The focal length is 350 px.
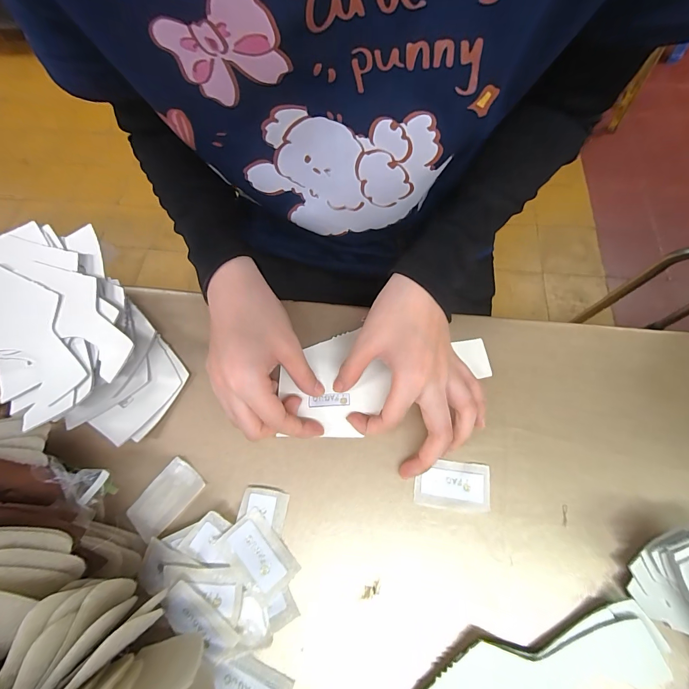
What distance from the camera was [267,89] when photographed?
228mm

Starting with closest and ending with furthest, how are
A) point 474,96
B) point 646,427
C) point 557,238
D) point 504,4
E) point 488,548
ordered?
point 504,4
point 474,96
point 488,548
point 646,427
point 557,238

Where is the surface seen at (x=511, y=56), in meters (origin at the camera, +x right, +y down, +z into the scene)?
(0.090, -0.155, 0.189)

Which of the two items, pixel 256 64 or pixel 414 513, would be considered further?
pixel 414 513

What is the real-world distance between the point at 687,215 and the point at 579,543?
1.39 meters

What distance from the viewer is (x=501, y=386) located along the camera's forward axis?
29.6 centimetres

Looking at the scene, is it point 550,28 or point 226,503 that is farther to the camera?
point 226,503

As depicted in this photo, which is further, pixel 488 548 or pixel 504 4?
pixel 488 548

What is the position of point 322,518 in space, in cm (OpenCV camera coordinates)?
(-1.7, 13.2, 26.4)

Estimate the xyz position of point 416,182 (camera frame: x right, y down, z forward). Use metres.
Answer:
(0.053, -0.120, 0.257)

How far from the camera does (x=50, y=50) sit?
0.25m

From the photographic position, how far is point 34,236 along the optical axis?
1.155ft

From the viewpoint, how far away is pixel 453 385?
0.27 metres

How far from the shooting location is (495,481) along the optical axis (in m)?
0.27

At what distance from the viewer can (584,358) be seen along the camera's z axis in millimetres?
303

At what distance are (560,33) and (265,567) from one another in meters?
0.37

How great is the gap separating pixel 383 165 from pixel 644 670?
1.203 feet

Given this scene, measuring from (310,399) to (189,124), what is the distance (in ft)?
0.74

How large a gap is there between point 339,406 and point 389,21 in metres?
0.26

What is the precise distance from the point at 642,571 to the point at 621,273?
118.6 centimetres

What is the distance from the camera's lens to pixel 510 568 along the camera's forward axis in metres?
0.24

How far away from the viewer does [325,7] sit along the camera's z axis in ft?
0.63

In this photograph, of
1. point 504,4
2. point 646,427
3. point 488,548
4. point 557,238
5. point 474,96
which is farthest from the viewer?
point 557,238
